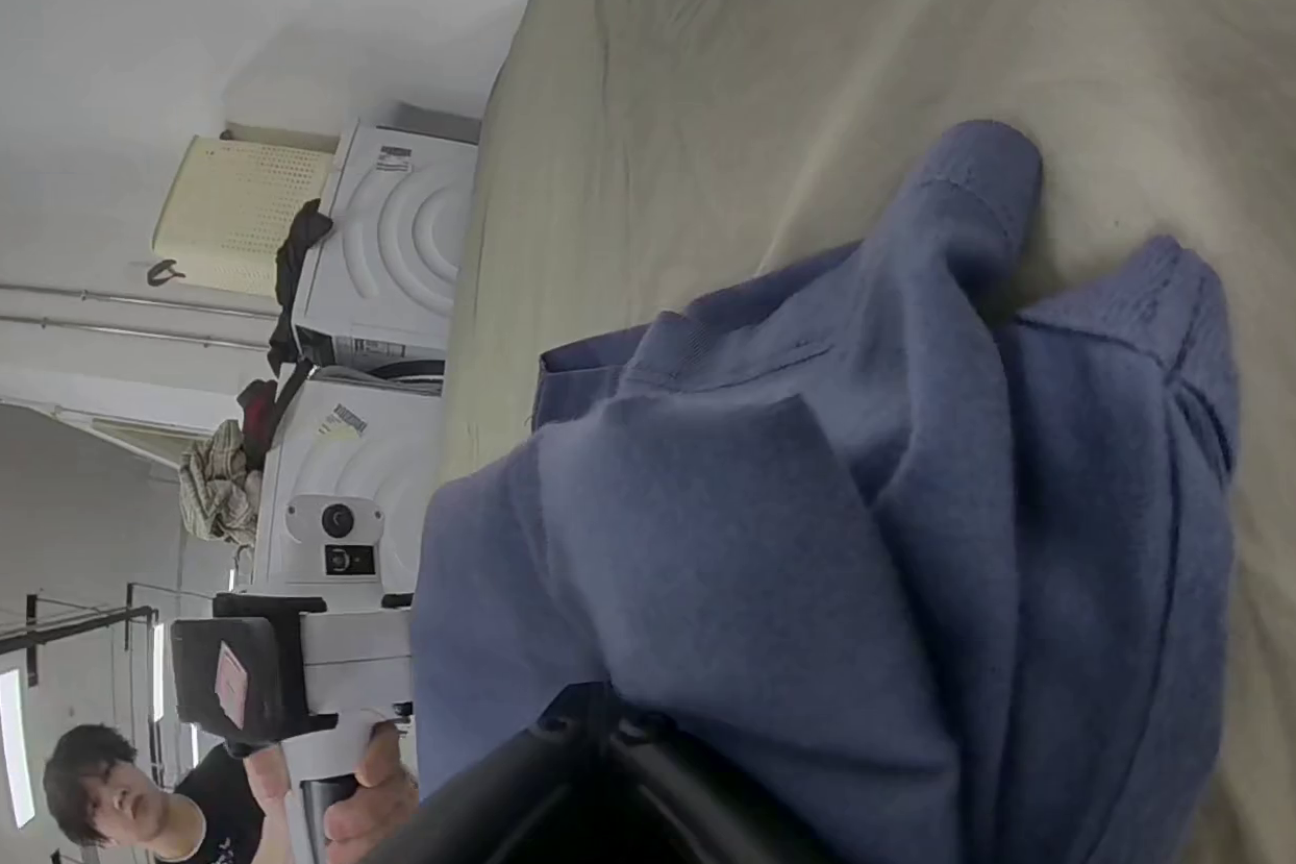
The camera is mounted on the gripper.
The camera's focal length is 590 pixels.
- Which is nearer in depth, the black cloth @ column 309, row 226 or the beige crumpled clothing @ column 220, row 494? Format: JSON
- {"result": "beige crumpled clothing"}
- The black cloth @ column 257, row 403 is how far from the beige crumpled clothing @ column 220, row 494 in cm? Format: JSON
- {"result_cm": 22.5}
